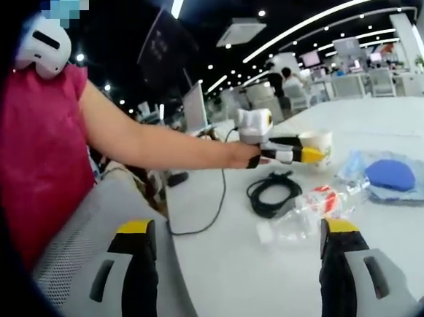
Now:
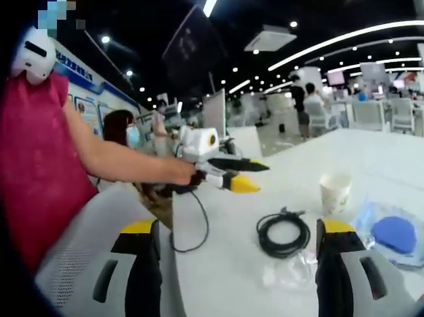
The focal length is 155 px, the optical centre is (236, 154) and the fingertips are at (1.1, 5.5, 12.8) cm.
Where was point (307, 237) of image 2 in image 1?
[298, 193]
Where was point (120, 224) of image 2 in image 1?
[118, 219]
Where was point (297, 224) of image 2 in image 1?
[287, 184]
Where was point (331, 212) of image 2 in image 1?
[318, 165]
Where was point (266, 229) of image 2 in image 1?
[257, 194]
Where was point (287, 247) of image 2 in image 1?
[279, 206]
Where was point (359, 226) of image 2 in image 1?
[348, 173]
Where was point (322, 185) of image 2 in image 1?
[302, 139]
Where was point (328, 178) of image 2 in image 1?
[309, 134]
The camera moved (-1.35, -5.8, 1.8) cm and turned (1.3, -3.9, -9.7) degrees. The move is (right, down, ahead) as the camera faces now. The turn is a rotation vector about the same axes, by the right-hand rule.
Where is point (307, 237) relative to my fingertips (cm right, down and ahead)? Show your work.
Match in image 1: (298, 193)
Lens distortion: too large to triangulate
Depth ≈ 23.9 cm
Right of the camera ≈ 13.3 cm
Down from the camera ≈ 15.7 cm
Offset = (right, down, depth) - fingertips = (13.3, 15.7, 23.9) - (1.1, 5.5, 12.8) = (12.2, 10.2, 11.1) cm
Between the fingers? no
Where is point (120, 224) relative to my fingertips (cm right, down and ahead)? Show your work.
Match in image 1: (118, 219)
Lens distortion: too large to triangulate
Depth ≈ 21.8 cm
Right of the camera ≈ -22.6 cm
Down from the camera ≈ 13.7 cm
Offset = (right, down, depth) - fingertips = (-22.6, 13.7, 21.8) - (1.1, 5.5, 12.8) = (-23.7, 8.2, 9.0) cm
Between the fingers? no
